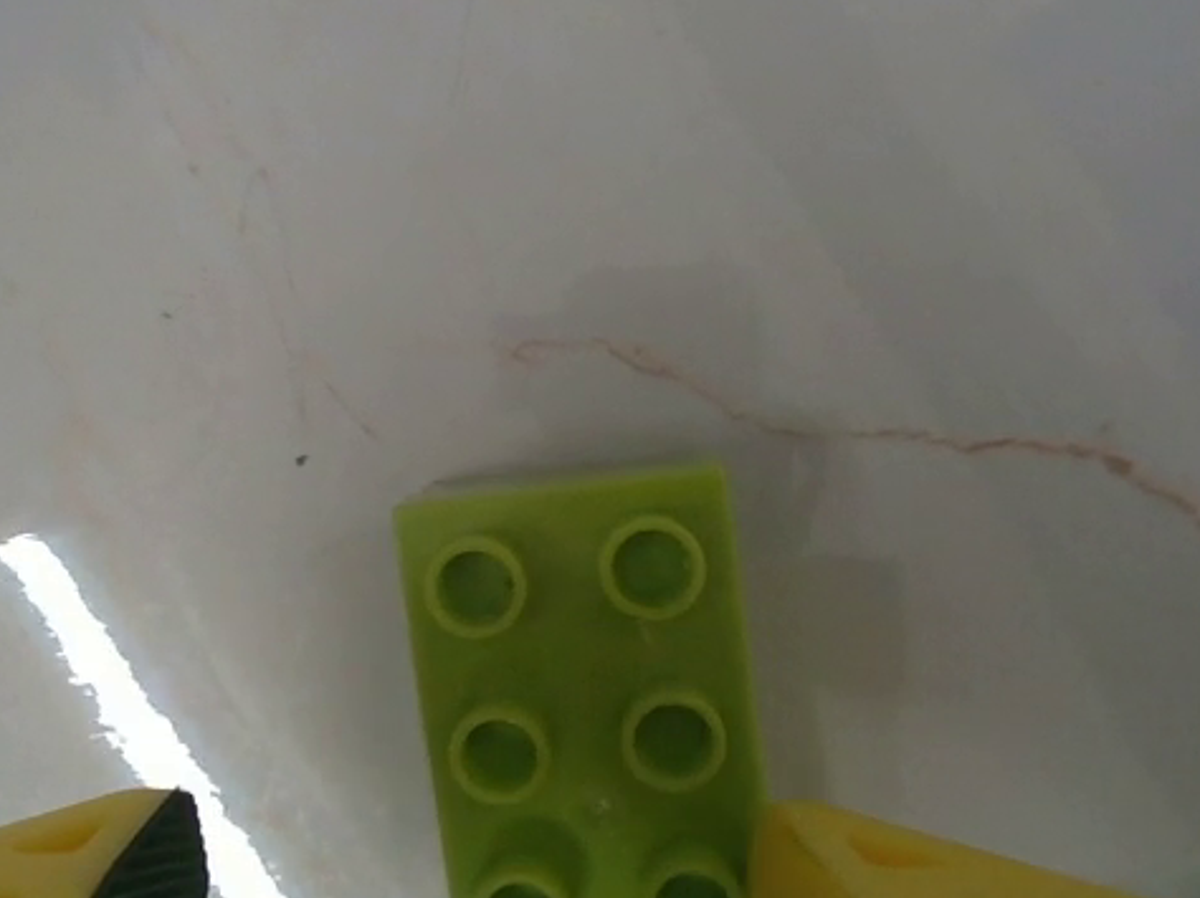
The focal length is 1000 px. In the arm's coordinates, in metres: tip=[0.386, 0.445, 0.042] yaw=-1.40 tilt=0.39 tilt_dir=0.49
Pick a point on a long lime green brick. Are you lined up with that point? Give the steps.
Long lime green brick: at (573, 600)
Spot straight below the gripper: (478, 814)
Error right in the image ≈ 0.009 m
Error up in the image ≈ 0.022 m
Image right, in the arm's axes = (cos(yaw), sin(yaw)) = (cos(-1.40), sin(-1.40)) = (0.170, -0.985)
Image up, in the arm's axes = (-sin(yaw), cos(yaw)) = (0.985, 0.170)
Move = error right × image right + error up × image up = 0.009 × (0.170, -0.985) + 0.022 × (0.985, 0.170) = (0.023, -0.005) m
Target = tip + move = (0.386, 0.445) + (0.023, -0.005) = (0.409, 0.440) m
Length of the move = √(0.023² + (-0.005)²) = 0.024 m
Lined up (within 0.02 m)? 0.024 ≥ 0.02, so no
